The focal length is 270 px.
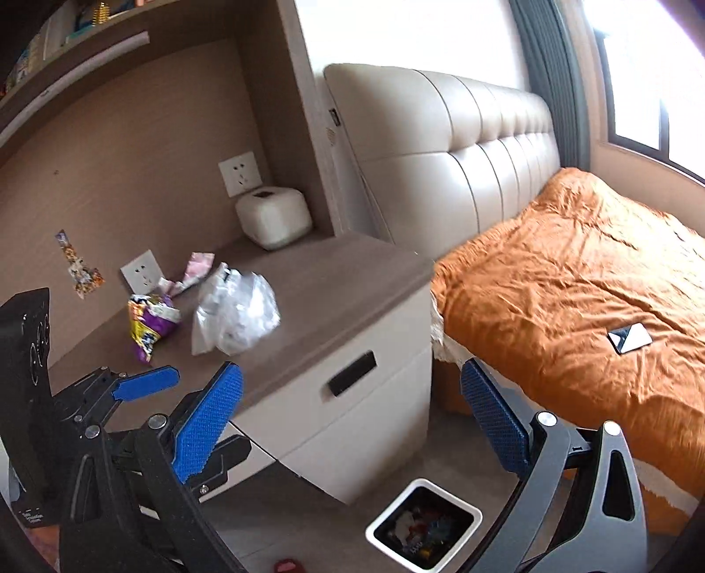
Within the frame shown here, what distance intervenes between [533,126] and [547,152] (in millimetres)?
225

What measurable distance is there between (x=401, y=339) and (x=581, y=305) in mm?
566

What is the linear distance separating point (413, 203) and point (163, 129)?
60.5cm

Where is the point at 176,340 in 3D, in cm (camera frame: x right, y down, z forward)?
(-25.1, 7.3, 32.5)

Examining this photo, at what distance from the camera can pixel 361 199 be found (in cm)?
66.7

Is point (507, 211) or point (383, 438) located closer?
point (383, 438)

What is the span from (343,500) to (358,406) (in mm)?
433

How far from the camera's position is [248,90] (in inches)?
17.49

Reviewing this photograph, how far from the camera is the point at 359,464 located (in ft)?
1.674

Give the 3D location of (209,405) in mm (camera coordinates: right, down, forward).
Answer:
(-51, 41, 81)

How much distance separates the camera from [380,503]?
0.694 meters

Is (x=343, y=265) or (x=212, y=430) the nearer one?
(x=212, y=430)

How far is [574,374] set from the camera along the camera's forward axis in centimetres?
42.0

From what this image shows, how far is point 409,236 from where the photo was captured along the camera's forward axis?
0.667 m

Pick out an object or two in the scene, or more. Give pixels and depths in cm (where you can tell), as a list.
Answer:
- crumpled clear plastic bag (234, 313)
- orange bed (573, 273): 62.7 cm
- white tissue box (273, 216): 45.2 cm
- red slipper (286, 564)
- purple snack wrapper (150, 321): 29.8 cm
- pink wrapper (196, 264): 41.3 cm

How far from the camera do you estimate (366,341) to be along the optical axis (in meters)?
0.343

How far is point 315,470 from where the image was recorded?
406 mm

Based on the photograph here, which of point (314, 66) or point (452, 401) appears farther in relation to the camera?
point (452, 401)
